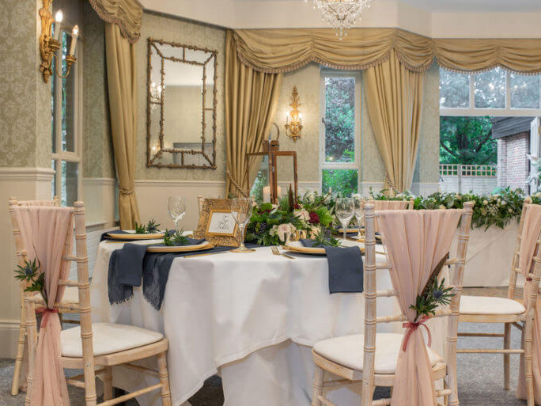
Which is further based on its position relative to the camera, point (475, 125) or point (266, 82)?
point (475, 125)

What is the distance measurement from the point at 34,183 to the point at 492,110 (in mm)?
6436

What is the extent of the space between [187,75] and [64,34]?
1615 mm

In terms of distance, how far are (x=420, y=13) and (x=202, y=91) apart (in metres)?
3.20

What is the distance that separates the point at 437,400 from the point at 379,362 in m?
0.39

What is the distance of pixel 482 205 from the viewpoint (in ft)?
16.3

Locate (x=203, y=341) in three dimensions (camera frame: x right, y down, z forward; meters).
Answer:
(-0.27, 0.56, 2.02)

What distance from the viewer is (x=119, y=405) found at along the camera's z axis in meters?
2.42

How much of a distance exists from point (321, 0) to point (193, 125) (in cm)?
207

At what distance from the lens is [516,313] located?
2.34m

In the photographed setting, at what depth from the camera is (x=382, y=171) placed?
267 inches

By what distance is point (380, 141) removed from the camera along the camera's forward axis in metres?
6.70

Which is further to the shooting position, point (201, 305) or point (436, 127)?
point (436, 127)

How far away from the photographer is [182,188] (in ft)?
19.4

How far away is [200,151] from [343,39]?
2395mm

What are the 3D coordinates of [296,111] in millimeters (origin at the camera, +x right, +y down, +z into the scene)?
(341, -1215, 6612)

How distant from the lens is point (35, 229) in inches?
77.0

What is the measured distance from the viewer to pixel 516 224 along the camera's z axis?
199 inches

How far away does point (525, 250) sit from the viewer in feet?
8.00

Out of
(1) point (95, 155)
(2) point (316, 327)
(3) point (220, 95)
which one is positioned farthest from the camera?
(3) point (220, 95)

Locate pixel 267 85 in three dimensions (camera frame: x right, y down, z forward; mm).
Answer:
(-36, -1540, 6533)

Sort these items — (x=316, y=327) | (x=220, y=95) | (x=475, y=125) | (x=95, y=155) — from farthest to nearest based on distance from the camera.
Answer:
1. (x=475, y=125)
2. (x=220, y=95)
3. (x=95, y=155)
4. (x=316, y=327)

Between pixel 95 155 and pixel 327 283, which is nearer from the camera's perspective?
pixel 327 283
